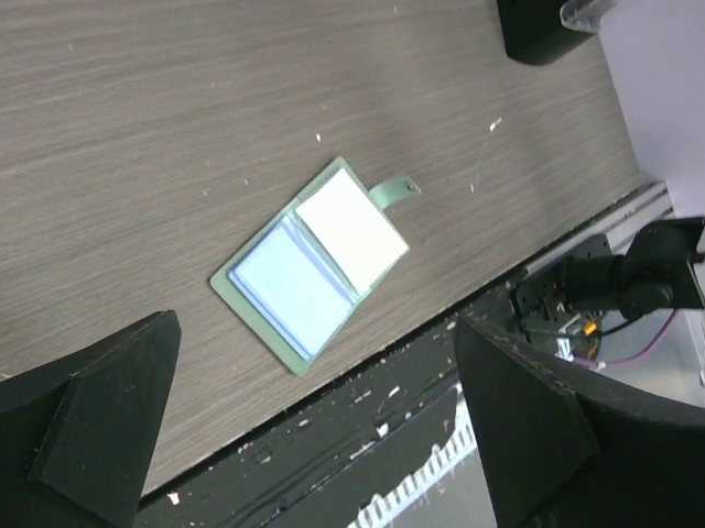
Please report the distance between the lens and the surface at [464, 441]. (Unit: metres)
0.46 metres
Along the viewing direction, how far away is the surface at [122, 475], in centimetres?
11 centimetres
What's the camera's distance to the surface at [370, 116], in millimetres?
437 millimetres
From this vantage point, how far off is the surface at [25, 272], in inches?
11 inches
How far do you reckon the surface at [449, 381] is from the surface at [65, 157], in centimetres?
37 centimetres
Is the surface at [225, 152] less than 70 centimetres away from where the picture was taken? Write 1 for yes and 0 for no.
1
